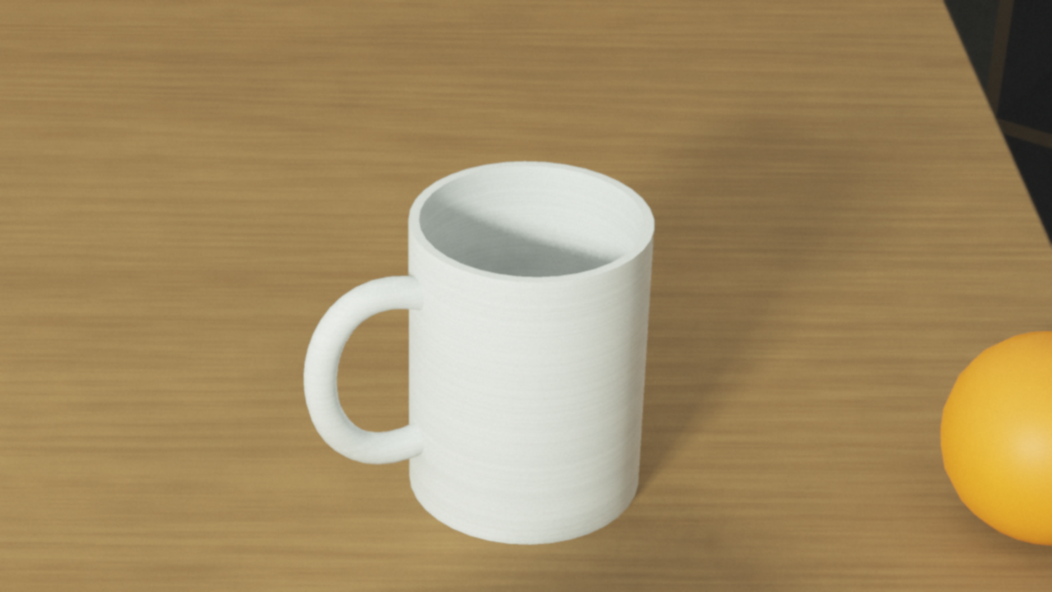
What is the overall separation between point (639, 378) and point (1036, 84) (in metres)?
1.155

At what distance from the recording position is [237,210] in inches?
35.04

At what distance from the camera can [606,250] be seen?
727mm

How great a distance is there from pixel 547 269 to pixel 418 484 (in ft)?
0.272

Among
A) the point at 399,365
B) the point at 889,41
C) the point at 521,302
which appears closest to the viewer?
the point at 521,302

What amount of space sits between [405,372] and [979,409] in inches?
8.19

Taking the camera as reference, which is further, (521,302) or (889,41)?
(889,41)

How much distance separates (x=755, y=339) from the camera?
0.819 metres

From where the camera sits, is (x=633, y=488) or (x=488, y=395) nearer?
(x=488, y=395)

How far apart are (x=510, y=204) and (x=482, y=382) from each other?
73 mm

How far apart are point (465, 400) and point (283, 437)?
0.094 m

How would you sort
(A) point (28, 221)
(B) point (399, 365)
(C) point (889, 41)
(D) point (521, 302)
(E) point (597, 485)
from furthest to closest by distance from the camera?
(C) point (889, 41) > (A) point (28, 221) > (B) point (399, 365) > (E) point (597, 485) > (D) point (521, 302)

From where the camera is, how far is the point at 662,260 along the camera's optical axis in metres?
0.865

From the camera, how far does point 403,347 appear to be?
0.808 m

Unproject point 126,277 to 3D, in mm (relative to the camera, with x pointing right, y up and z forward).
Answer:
(-150, 7, 845)

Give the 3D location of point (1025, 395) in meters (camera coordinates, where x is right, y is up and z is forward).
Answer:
(0.152, -0.030, 0.686)

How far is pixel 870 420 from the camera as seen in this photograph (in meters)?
0.776

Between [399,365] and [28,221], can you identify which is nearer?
[399,365]

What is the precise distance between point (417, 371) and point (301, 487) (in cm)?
6.3

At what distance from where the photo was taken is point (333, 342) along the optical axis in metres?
0.681

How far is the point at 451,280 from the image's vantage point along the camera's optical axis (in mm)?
671

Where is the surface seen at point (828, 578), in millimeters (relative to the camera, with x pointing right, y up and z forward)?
(94, -88, 701)

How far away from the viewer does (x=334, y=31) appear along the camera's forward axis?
1035 mm
